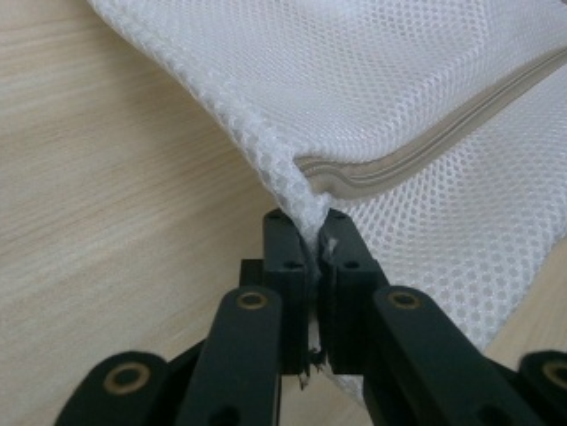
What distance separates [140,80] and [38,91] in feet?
0.117

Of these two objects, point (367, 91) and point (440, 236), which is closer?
point (440, 236)

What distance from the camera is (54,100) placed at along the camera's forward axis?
131 mm

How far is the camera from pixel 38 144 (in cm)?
12.3

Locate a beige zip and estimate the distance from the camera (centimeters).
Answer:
(449, 144), 18.0 centimeters

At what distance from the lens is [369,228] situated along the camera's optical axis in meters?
0.141

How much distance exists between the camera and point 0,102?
0.404ft

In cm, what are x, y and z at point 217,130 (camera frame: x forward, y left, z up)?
(14.9, 2.6, 3.2)

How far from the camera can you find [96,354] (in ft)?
0.348

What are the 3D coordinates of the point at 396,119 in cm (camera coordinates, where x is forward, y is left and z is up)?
(16.6, -4.8, 4.0)

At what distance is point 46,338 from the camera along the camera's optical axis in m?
0.103

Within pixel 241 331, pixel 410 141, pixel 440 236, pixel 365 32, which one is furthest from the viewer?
pixel 365 32

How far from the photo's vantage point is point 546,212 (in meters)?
0.149

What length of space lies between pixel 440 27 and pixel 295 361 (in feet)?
0.626

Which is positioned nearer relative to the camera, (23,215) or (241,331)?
(241,331)

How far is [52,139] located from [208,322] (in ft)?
0.260

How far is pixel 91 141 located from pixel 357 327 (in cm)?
10.7

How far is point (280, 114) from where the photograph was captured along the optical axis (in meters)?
0.145
